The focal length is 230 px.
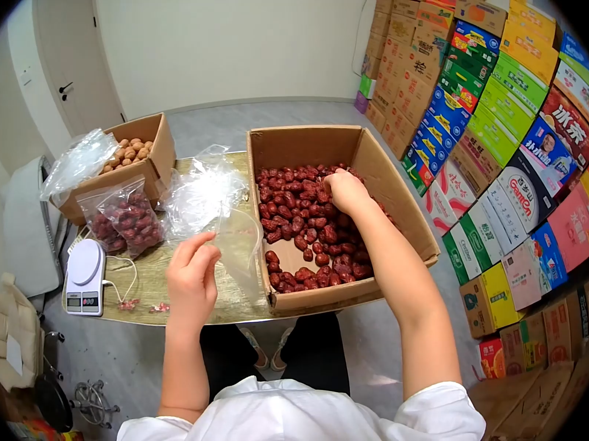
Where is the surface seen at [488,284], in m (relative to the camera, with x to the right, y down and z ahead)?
(1.205, 0.388, 0.970)

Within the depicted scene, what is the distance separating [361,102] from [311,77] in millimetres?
748

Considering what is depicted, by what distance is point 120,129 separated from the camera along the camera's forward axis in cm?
50.4

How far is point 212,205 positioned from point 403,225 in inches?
18.38

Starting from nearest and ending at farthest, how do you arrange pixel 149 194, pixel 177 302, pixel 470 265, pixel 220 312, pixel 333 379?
pixel 177 302
pixel 220 312
pixel 149 194
pixel 333 379
pixel 470 265

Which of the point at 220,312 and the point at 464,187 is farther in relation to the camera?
the point at 464,187

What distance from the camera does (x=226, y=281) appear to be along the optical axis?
47.4 centimetres

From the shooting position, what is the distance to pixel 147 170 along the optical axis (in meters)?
0.44

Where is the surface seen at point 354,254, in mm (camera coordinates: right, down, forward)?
(129, 73, 466)

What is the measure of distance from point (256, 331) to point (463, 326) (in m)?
1.29

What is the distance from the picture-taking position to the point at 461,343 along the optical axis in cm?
96.2

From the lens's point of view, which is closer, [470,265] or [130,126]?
[130,126]

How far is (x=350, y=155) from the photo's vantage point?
68.3 centimetres

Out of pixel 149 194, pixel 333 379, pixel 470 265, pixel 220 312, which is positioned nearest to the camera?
pixel 220 312

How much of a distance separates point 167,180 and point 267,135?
0.954ft

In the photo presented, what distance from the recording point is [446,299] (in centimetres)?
117.2

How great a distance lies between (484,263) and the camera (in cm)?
102.5

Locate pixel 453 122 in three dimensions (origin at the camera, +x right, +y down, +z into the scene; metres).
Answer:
(1.142, -0.694, 1.204)

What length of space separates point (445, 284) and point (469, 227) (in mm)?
412

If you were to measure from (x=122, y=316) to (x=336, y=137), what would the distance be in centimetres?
74.8

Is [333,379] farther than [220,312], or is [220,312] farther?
[333,379]

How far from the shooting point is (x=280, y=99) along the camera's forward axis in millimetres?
1971

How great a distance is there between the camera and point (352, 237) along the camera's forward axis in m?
0.49
